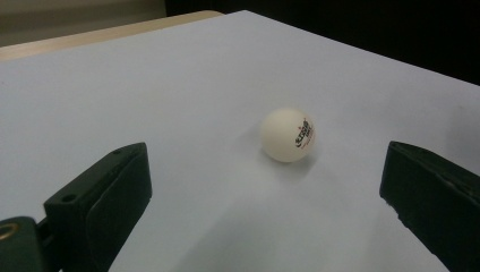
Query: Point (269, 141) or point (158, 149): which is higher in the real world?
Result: point (269, 141)
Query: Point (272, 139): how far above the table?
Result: about 2.5 cm
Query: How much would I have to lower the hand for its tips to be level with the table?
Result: about 5.7 cm
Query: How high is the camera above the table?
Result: about 13.7 cm
